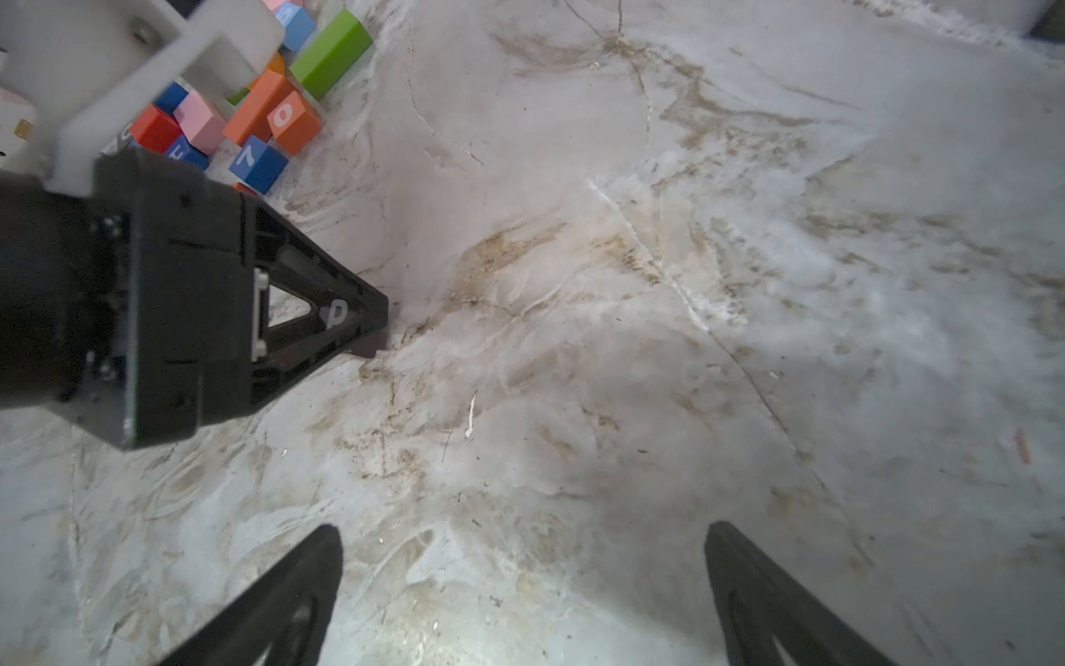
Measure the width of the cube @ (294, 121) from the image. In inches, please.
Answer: Approximately 1.3 inches.
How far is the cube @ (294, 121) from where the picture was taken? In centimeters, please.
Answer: Approximately 25.7 centimeters.
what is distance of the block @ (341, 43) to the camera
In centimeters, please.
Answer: Approximately 26.7 centimeters.
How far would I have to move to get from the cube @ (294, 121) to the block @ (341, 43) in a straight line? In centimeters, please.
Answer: Approximately 6.4 centimeters.
